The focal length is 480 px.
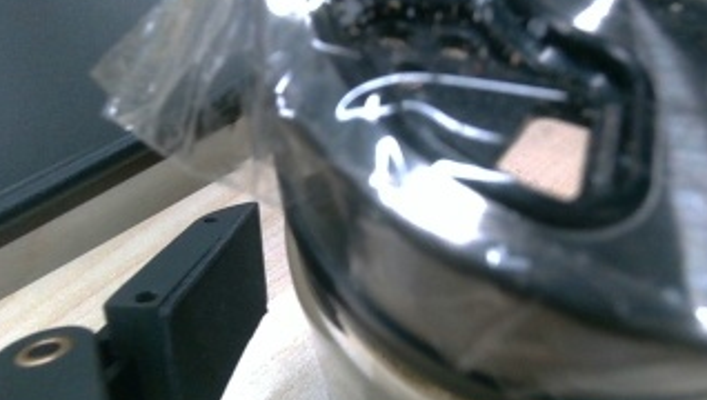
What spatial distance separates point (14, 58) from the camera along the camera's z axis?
0.17 metres

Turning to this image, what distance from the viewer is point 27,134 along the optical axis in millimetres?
161

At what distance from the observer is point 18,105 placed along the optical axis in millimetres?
166

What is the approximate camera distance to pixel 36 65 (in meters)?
0.17

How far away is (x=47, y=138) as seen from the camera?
0.525 ft

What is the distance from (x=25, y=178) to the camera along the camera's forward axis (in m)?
0.15

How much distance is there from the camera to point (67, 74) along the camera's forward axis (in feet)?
0.56

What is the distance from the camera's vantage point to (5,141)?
0.16m
